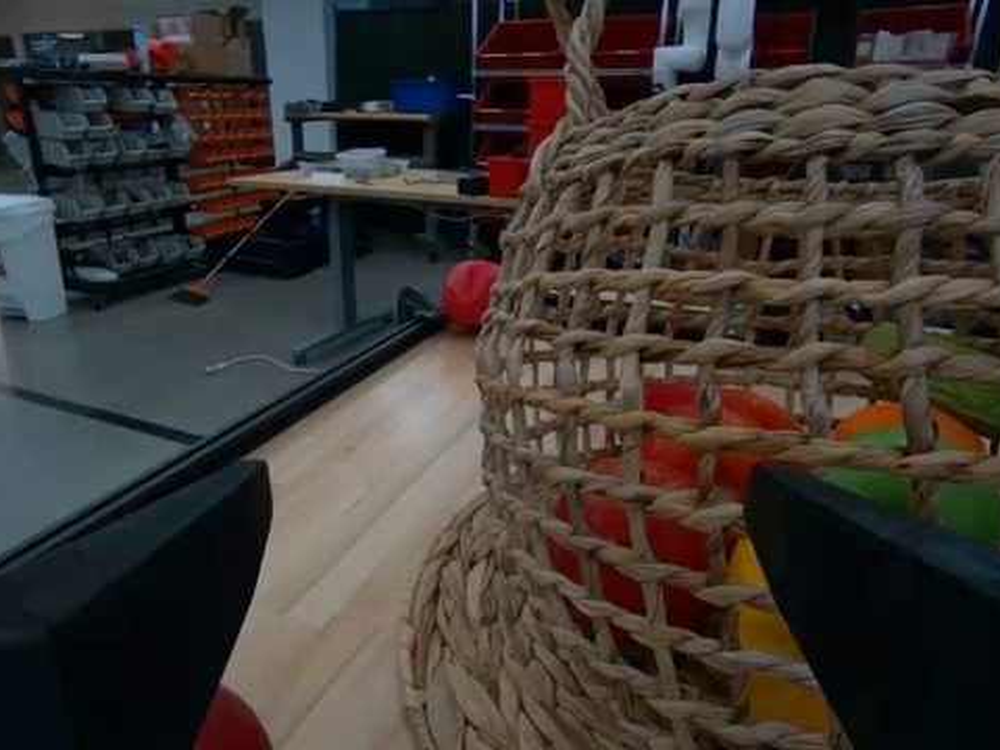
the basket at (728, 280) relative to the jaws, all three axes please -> Right: 6 centimeters / up: 2 centimeters / forward: 9 centimeters.
